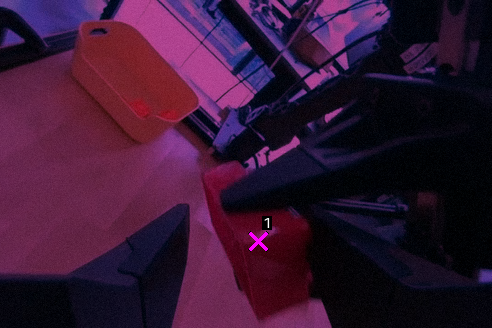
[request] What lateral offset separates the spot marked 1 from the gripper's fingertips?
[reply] right: 0.3 centimetres
